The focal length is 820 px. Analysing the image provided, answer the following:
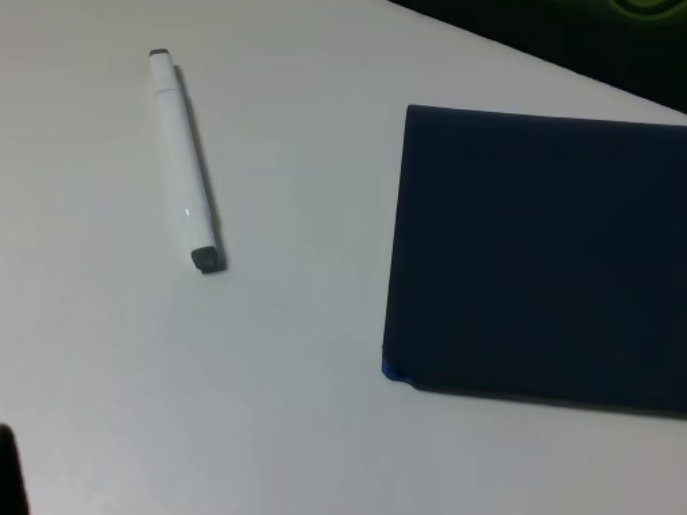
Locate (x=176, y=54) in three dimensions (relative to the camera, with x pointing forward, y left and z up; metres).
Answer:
(0.484, 0.098, 0.119)

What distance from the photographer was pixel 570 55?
47.4 cm

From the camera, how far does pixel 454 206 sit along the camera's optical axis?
41.7cm

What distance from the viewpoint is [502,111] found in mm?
454

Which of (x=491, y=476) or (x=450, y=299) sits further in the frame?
(x=450, y=299)

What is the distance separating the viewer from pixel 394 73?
18.55 inches

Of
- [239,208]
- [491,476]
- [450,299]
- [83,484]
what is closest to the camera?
[83,484]

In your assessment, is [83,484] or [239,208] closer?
[83,484]

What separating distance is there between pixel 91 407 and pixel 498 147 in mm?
243

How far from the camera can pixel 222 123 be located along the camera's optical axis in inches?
17.91

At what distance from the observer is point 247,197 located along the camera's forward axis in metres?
0.428

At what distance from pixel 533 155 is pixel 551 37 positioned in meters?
0.091

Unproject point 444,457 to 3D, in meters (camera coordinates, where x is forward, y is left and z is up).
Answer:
(0.352, -0.043, -0.086)

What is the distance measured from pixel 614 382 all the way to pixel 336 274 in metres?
0.137

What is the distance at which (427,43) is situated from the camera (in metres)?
0.483

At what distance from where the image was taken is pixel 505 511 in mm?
339

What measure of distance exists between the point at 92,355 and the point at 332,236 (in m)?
0.129

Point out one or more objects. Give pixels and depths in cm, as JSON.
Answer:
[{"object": "white pen", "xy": [186, 162], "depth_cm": 42.7}, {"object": "teal-blue notebook", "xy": [568, 255], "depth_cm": 40.0}]
